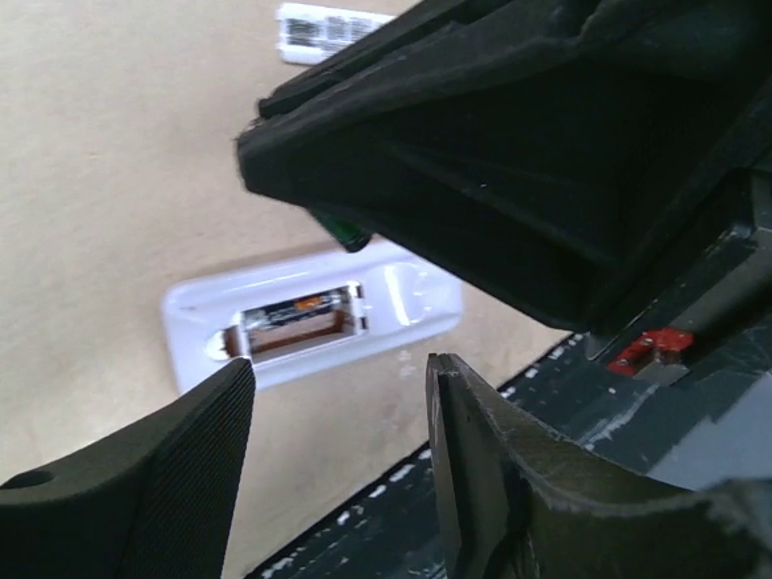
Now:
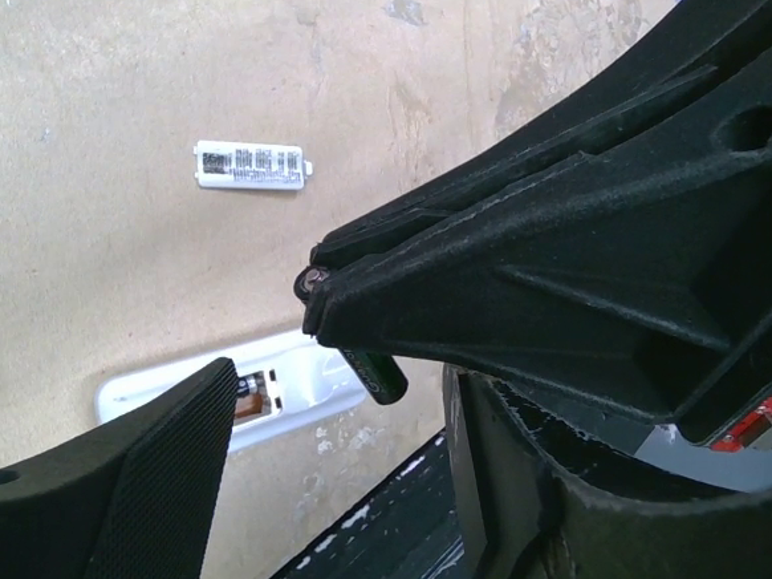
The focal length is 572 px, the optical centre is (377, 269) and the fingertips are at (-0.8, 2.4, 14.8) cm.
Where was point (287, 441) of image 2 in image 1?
[368, 365]
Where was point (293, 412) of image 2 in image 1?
[378, 334]
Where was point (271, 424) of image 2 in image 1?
[353, 346]
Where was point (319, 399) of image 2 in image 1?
[408, 320]
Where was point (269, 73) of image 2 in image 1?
out of view
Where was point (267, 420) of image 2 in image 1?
[349, 342]
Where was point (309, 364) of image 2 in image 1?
[400, 282]
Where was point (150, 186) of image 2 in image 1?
[225, 57]
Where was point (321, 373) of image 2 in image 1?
[412, 293]
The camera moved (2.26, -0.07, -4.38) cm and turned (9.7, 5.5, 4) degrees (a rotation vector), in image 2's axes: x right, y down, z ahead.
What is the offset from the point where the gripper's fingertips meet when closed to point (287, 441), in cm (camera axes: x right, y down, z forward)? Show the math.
In image 1: (368, 365)
Lens distortion: small
Without the rotation = (368, 365) rotated by (-9.7, -5.5, -4) degrees = (322, 472)
Shift in x = 322 - 287 = 35 px
Pixels from centre = 322 - 377 = -55 px
Depth = (focal length * move right - pixels from centre * move ahead) / shift = (572 * 2.26 - (-55) * (-4.38)) / 35 = (1292.72 - 240.9) / 35 = 1051.82 / 35 = 30.1 cm
Right of the camera = (x - centre x) * depth / focal length = (287 - 377) * 30.1 / 572 = -4.7 cm
Down from the camera = (y - centre y) * depth / focal length = (441 - 269) * 30.1 / 572 = 9.1 cm
From the fingertips = (right, down, depth) - fingertips = (-4.7, 9.1, 30.1) - (-0.8, 2.4, 14.8) = (-3.9, 6.7, 15.3) cm
Between the fingers? no
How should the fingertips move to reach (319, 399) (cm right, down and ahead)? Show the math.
In image 1: (408, 320)
Lens distortion: small
Without the rotation = (408, 320) rotated by (-9.7, -5.5, -4) degrees = (360, 420)
Shift in x = 360 - 319 = 41 px
Pixels from centre = 360 - 377 = -17 px
Depth = (focal length * move right - pixels from centre * move ahead) / shift = (572 * 2.26 - (-17) * (-4.38)) / 41 = (1292.72 - 74.46) / 41 = 1218.26 / 41 = 29.7 cm
Right of the camera = (x - centre x) * depth / focal length = (319 - 377) * 29.7 / 572 = -3.0 cm
Down from the camera = (y - centre y) * depth / focal length = (399 - 269) * 29.7 / 572 = 6.8 cm
From the fingertips = (right, down, depth) - fingertips = (-3.0, 6.8, 29.7) - (-0.8, 2.4, 14.8) = (-2.2, 4.4, 14.9) cm
Between the fingers? no
